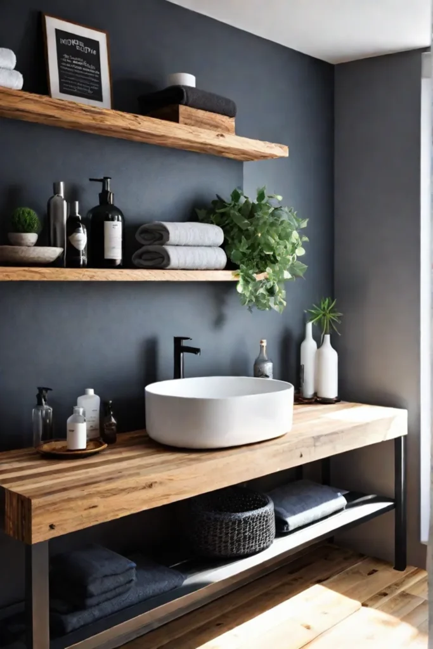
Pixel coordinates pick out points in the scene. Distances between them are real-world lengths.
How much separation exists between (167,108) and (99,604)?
1.67 m

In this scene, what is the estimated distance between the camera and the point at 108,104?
245cm

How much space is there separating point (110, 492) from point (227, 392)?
3.25 ft

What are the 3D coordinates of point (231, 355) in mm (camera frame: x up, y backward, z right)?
(-136, -3029, 63)

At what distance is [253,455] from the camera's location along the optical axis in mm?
2289

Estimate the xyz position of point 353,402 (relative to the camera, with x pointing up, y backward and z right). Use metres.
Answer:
(-0.38, -3.39, 0.66)

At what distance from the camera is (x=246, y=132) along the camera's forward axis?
10.0 feet

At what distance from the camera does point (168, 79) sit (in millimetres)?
2564

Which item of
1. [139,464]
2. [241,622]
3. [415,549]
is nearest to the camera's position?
[139,464]

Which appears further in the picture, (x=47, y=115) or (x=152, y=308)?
(x=152, y=308)

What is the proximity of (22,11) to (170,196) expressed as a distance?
830mm

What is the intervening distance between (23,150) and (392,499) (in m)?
2.18

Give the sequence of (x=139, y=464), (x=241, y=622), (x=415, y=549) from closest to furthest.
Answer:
(x=139, y=464)
(x=241, y=622)
(x=415, y=549)

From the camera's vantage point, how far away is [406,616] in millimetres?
2730

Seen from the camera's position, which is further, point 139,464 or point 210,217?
point 210,217

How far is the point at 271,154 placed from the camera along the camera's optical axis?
2.82m

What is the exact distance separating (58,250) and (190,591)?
1143 millimetres

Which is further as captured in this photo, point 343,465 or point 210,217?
point 343,465

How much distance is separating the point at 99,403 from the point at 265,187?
4.27 ft

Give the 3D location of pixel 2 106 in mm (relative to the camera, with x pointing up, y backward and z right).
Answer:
(636, -2043, -626)

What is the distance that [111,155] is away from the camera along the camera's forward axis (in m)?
2.53

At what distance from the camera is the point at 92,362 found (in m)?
2.50

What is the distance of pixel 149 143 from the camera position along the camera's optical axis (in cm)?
263
